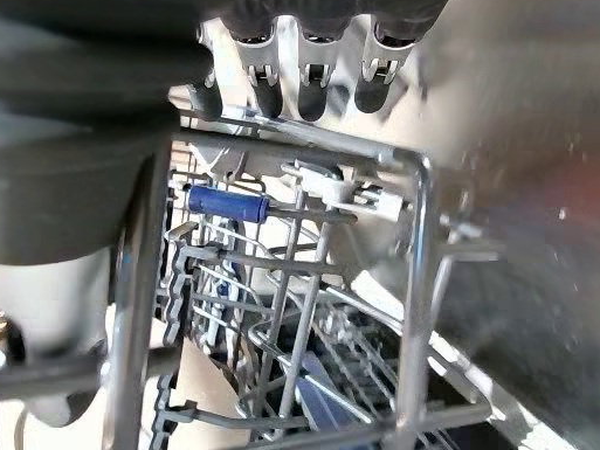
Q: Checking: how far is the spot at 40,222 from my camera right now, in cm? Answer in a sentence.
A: Relative to the camera, the spot at 40,222 sits at a depth of 6.0 centimeters.
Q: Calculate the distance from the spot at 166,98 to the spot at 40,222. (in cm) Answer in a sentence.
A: The estimated distance from the spot at 40,222 to the spot at 166,98 is 3.1 centimeters.
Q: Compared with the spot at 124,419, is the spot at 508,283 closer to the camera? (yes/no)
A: No
